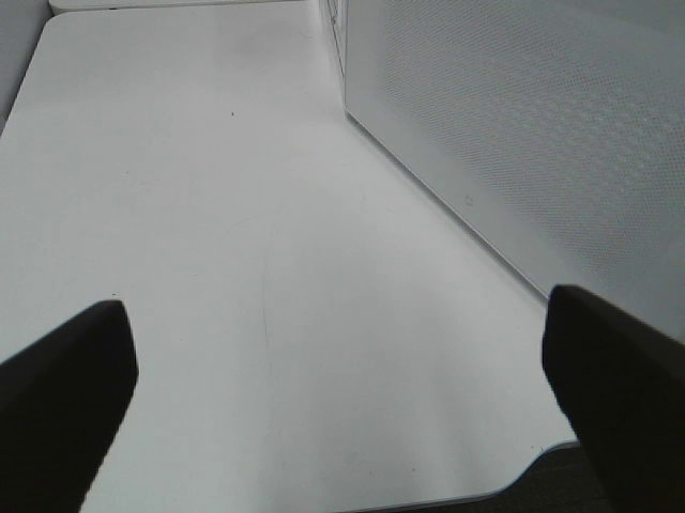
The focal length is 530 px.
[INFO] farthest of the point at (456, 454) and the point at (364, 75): The point at (364, 75)
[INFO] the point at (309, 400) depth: 359 mm
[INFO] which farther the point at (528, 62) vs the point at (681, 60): The point at (528, 62)
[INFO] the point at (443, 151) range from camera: 435 mm
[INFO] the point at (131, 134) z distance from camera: 536 mm
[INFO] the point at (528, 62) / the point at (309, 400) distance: 259 mm
